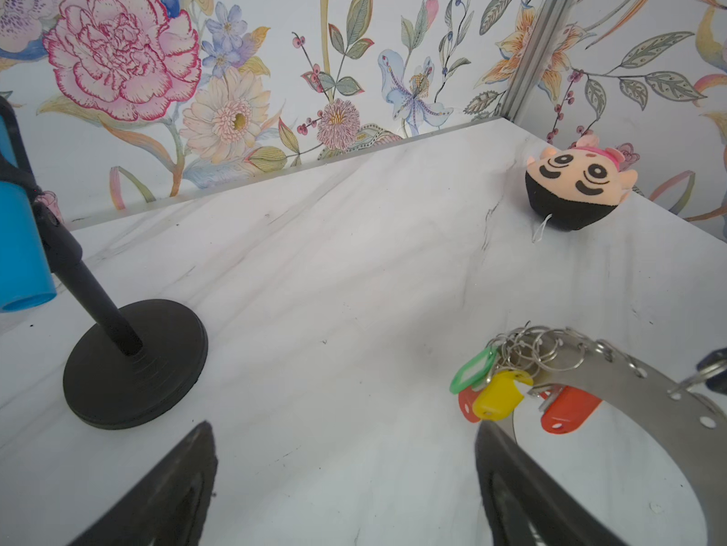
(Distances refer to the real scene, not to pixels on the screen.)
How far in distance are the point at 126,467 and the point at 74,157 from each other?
35.8cm

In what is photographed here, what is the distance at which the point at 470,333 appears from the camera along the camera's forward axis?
343mm

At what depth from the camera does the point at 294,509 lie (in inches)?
8.97

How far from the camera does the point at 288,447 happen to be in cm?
25.2

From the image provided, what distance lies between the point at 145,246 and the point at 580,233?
606 mm

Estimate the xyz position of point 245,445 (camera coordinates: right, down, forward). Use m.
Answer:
(-0.098, 0.132, 0.248)

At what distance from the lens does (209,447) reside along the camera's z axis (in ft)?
0.297

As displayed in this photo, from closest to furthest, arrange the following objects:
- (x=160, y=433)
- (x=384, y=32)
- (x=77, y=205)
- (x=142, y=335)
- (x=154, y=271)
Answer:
(x=160, y=433), (x=142, y=335), (x=154, y=271), (x=77, y=205), (x=384, y=32)

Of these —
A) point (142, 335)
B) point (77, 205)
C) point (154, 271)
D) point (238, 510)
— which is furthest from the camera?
point (77, 205)

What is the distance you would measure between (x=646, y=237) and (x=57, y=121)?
80.8cm

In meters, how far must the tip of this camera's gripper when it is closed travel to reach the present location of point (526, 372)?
0.129

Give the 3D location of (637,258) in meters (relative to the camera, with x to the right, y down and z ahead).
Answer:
(0.385, -0.020, 0.456)

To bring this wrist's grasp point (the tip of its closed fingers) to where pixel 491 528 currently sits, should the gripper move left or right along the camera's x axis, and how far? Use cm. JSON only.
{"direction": "right", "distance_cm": 4.2}

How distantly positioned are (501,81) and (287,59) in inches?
20.53

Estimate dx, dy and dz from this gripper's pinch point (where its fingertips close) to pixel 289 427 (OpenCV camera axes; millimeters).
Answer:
(-58, 75, 166)

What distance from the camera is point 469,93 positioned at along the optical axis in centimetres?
68.9

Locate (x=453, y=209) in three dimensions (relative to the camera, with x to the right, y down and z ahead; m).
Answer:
(0.137, -0.092, 0.481)

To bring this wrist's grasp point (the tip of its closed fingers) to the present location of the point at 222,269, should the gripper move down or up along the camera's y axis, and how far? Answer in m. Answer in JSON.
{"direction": "up", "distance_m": 0.053}

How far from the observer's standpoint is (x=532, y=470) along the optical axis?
7.6 centimetres

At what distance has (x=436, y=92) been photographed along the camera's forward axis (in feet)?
2.096

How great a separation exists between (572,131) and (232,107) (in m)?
0.699

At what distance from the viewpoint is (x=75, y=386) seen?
24.4 centimetres

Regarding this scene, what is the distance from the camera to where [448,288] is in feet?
1.245

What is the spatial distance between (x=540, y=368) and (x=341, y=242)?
0.279 metres

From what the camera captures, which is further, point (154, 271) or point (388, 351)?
point (154, 271)

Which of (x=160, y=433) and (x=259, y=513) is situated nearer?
(x=259, y=513)

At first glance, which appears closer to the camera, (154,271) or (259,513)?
(259,513)
